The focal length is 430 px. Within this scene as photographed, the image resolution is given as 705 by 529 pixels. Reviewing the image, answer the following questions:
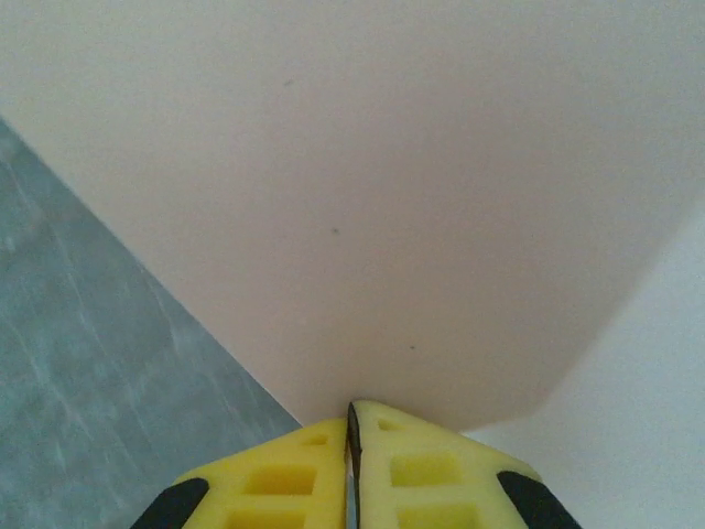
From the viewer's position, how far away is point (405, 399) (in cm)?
9.6

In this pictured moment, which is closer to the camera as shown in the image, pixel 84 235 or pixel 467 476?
pixel 467 476

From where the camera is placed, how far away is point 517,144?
7.9 centimetres

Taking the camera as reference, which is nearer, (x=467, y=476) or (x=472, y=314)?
(x=467, y=476)

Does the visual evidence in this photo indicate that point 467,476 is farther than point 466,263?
No

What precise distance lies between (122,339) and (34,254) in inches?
1.19

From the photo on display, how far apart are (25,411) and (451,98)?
13.9 centimetres

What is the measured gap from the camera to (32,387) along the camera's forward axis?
0.391 ft

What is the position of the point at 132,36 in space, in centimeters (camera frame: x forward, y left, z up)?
(8.5, 4.2, 4.5)

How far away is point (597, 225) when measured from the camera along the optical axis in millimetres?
80

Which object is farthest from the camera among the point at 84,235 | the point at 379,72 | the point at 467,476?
the point at 84,235

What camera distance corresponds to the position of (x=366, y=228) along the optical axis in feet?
0.292

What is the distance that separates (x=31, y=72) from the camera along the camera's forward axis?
0.091 metres

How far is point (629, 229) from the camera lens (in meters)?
0.079

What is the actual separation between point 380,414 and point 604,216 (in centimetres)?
5.6

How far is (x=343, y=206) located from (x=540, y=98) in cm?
4.1

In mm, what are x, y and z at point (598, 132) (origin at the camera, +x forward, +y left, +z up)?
(76, -44, 23)

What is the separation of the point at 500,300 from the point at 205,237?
0.064 metres

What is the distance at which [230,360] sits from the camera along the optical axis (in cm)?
10.4

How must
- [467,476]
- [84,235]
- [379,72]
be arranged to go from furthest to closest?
[84,235], [379,72], [467,476]

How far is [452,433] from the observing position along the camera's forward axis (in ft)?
0.239

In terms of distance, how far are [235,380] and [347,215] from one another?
0.050m

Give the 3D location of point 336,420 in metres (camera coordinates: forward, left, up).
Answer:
(0.084, 0.002, -0.030)
